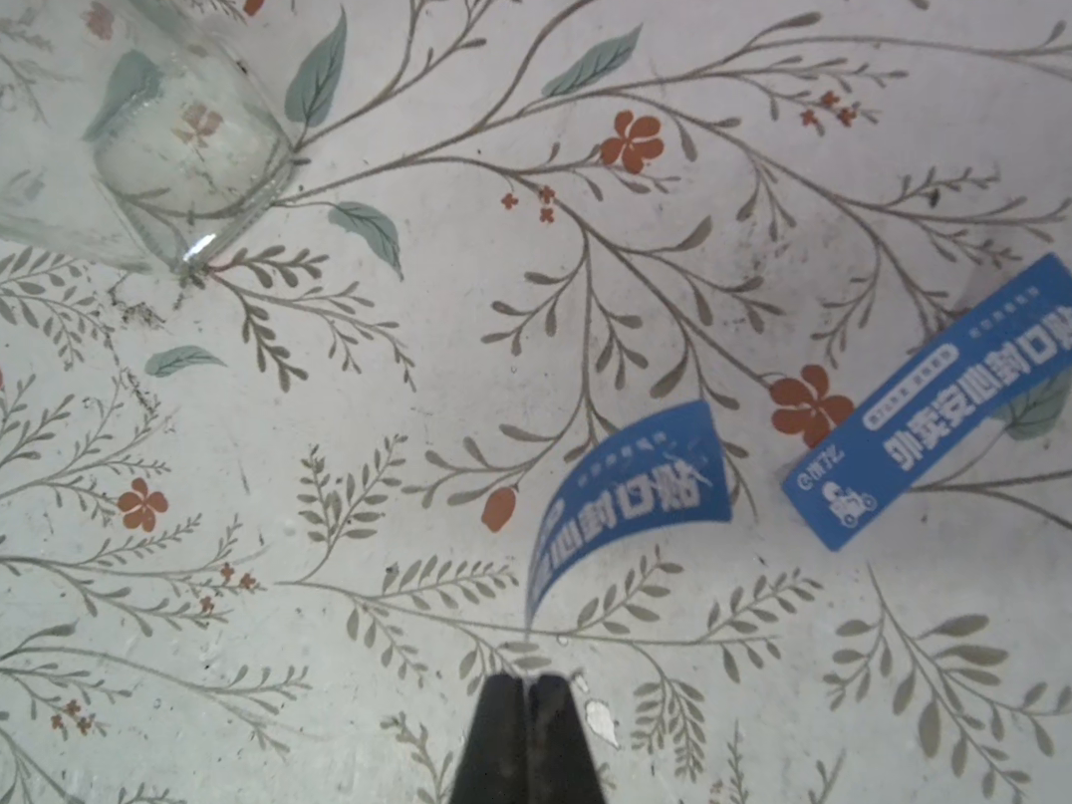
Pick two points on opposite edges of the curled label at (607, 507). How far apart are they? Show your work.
True size ≈ 5.2 cm
Endpoints: (535, 543), (724, 451)
Size in the image = √((724 - 535)² + (543 - 451)²) = 210 px
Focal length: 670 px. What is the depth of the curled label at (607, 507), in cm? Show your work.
Depth = focal length · true size / size in the image = 670 · 5.2 / 210 = 16.6 cm
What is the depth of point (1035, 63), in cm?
16.1
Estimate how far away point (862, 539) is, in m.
0.158
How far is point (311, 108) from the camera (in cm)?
19.1
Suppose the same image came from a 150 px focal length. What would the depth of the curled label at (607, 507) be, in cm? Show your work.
Depth = focal length · true size / size in the image = 150 · 5.2 / 210 = 3.7 cm
